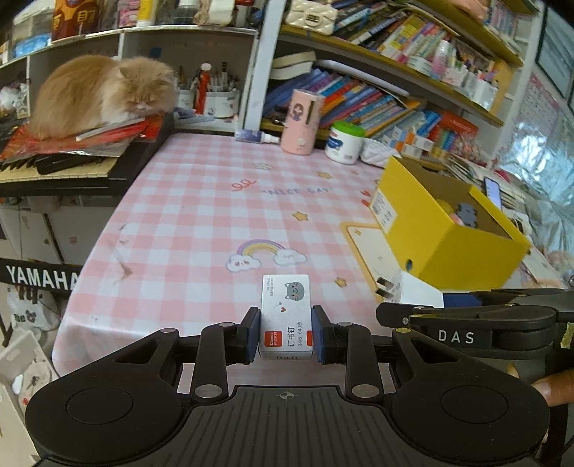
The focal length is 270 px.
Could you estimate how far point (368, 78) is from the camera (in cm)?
66.9

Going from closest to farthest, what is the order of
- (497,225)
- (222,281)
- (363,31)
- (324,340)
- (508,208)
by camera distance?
(324,340), (222,281), (497,225), (363,31), (508,208)

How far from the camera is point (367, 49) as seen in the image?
24.80 inches

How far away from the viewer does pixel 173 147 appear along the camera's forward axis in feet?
1.83

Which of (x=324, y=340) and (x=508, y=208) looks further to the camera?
(x=508, y=208)

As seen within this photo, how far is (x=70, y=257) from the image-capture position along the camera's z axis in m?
0.92

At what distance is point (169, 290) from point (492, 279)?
19.91 inches

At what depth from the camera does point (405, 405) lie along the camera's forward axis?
0.05m

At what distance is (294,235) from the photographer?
0.40 m

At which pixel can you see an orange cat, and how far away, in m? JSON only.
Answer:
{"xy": [100, 93], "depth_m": 0.409}

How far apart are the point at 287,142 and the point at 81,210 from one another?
0.82m

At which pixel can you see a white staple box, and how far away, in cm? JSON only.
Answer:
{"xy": [285, 316], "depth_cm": 14.5}

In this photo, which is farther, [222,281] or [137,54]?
[137,54]

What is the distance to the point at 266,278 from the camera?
6.46 inches

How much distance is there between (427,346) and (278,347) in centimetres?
7.6

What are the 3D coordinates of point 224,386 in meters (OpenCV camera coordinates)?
(-0.017, 0.036, 0.062)

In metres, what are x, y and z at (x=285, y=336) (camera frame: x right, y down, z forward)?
(-0.001, 0.046, 0.136)

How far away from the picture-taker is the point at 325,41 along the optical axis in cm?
55.8

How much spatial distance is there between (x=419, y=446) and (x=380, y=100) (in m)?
0.92
